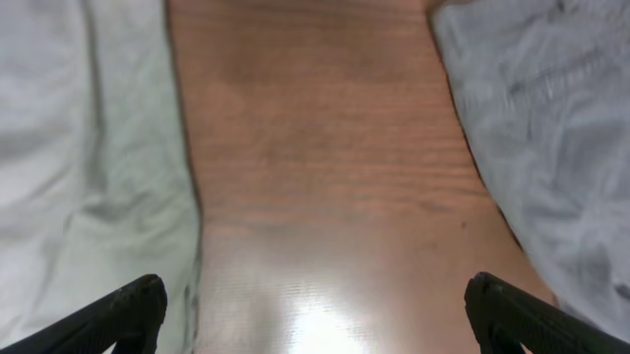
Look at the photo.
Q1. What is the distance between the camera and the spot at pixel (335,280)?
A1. 32.1 centimetres

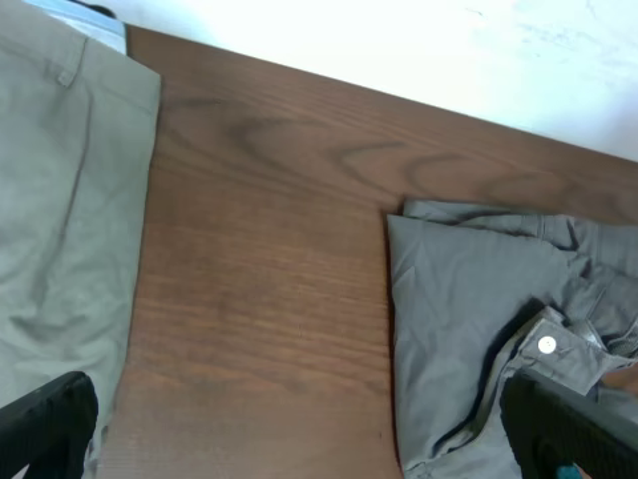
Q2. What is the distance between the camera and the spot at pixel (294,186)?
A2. 45.5 centimetres

